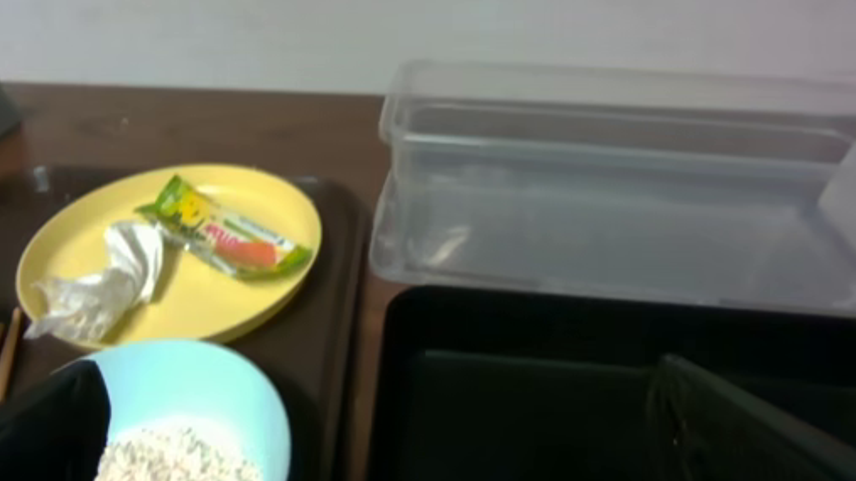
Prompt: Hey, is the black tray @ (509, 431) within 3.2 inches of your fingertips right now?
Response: no

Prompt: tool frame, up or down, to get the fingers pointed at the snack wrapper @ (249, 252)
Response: down

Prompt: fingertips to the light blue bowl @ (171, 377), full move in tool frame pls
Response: left: 3.5 inches, down: 4.1 inches, forward: 4.8 inches

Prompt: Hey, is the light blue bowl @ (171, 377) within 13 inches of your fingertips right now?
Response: yes

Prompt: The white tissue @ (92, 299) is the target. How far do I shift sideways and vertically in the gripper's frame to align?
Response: left: 5.7 inches, down: 3.6 inches

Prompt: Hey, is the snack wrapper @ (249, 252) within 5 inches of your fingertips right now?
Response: no

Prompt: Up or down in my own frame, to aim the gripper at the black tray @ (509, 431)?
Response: down

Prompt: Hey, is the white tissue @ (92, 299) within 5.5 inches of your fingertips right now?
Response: no

